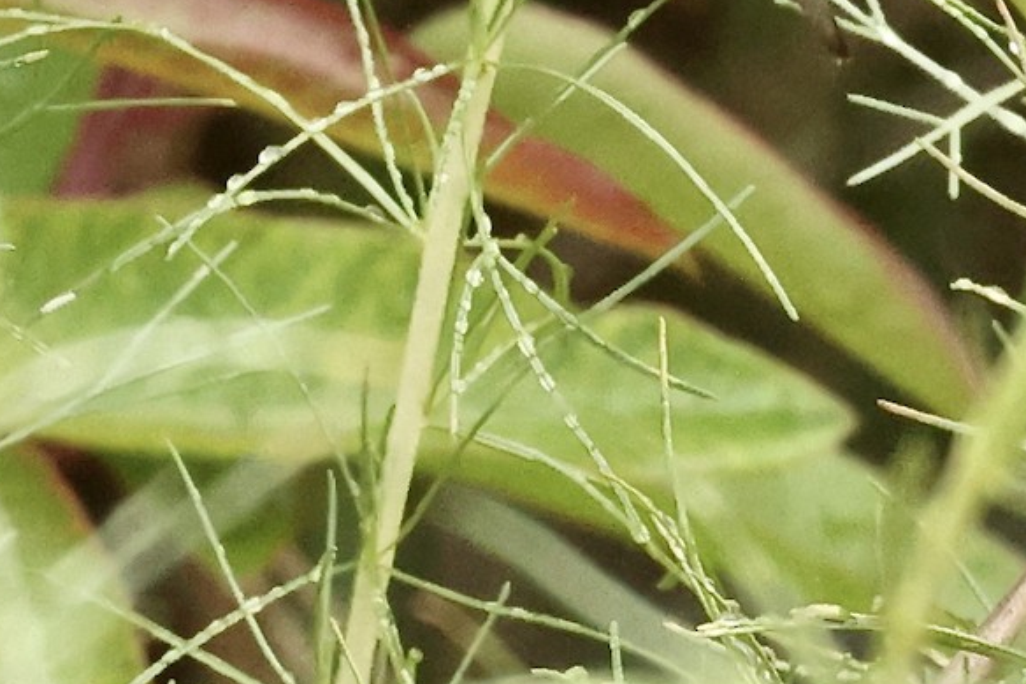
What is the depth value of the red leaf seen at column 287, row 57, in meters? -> 0.349 meters
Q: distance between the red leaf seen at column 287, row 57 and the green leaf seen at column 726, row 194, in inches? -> 1.9 inches
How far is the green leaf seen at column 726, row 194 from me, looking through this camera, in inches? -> 14.1 inches
